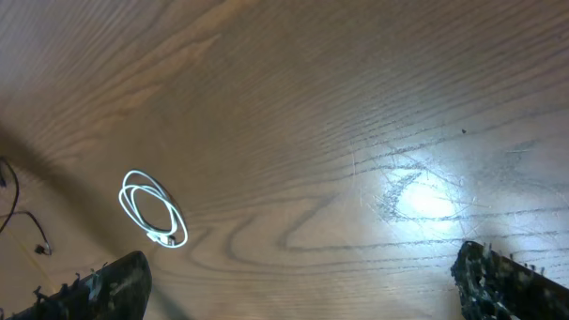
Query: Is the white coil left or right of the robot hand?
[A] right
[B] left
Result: B
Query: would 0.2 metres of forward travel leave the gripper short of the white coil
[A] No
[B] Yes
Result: B
